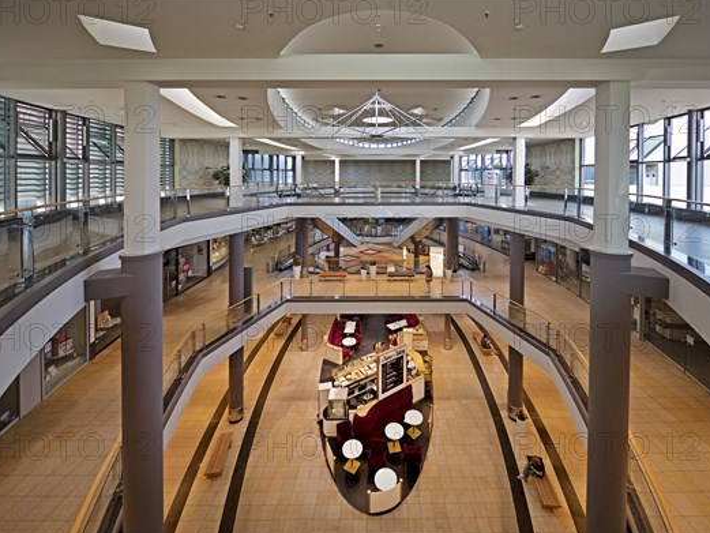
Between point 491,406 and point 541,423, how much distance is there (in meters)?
1.36

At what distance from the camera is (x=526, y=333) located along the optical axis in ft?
34.1

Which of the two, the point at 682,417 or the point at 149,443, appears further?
the point at 682,417

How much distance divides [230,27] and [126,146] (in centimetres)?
210

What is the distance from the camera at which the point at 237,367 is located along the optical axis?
1211 cm

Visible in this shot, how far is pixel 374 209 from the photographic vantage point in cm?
1551

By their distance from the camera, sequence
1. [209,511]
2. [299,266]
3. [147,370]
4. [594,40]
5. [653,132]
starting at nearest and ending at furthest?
[594,40] → [147,370] → [209,511] → [653,132] → [299,266]

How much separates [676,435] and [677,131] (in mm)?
7276

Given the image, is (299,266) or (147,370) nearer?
(147,370)

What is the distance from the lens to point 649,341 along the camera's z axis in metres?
13.3

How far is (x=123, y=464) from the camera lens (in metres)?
6.29

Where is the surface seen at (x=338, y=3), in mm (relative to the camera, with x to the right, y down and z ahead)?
(-144, -2356, 4557)

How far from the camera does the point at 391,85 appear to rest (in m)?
6.06

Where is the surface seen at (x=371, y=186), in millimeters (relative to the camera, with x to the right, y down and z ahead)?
(551, -2673, 16878)

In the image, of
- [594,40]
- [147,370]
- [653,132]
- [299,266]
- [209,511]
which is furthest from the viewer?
[299,266]

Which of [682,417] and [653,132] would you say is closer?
[682,417]

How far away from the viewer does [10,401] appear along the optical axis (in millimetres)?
9331

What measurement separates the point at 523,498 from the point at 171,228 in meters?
7.55

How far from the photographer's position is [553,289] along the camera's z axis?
18553 mm

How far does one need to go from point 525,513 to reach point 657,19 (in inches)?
296

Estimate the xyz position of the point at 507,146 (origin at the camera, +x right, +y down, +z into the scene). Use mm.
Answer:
(6325, -4965, 20792)

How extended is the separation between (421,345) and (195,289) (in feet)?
29.4

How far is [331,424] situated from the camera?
37.5ft
